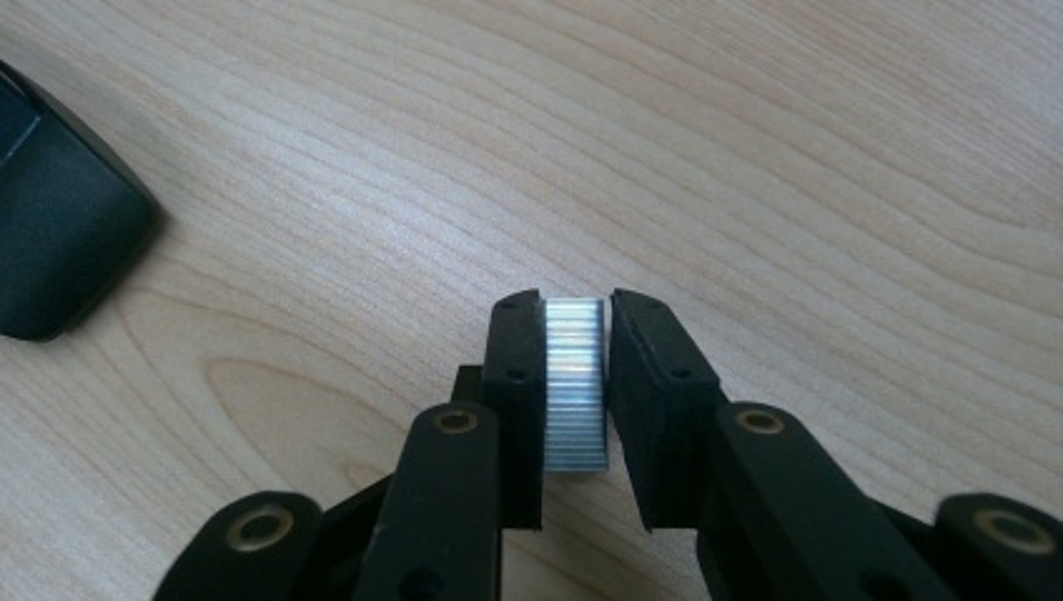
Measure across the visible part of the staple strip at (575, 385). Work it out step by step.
Actual span ≈ 3.1 cm
Edges: (574, 298), (576, 471)
Span in the image = √((576 - 574)² + (471 - 298)²) = 173 px
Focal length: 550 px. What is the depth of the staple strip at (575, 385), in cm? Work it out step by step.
Depth = focal length × actual span / span in the image = 550 × 3.1 / 173 = 9.9 cm
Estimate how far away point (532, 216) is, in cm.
12.9
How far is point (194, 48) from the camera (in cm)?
14.0
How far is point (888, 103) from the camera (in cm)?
13.5
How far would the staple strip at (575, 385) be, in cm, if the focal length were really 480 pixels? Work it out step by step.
Depth = focal length × actual span / span in the image = 480 × 3.1 / 173 = 8.6 cm
